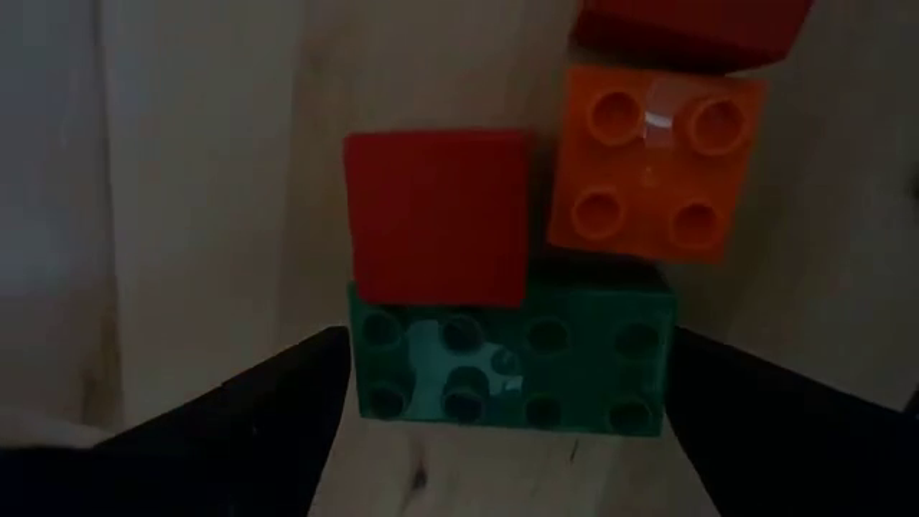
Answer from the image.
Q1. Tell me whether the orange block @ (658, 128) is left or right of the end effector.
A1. right

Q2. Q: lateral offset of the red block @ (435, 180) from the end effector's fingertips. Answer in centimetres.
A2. left: 1.4 cm

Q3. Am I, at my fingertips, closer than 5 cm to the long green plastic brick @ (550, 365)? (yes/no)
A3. yes

